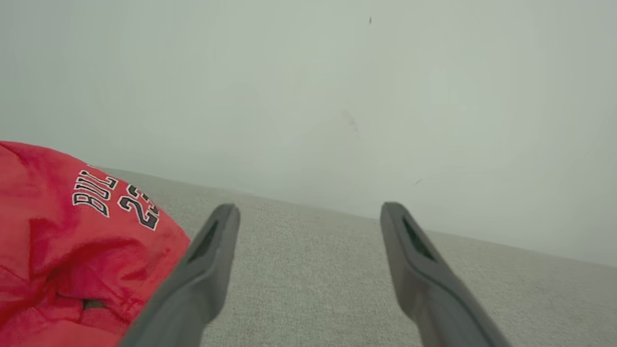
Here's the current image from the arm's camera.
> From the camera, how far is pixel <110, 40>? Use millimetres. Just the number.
527
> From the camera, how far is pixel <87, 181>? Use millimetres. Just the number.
233
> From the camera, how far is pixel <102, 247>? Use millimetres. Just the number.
216
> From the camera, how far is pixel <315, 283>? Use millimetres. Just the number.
310
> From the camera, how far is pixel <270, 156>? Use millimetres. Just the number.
629
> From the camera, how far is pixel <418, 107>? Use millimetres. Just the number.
609
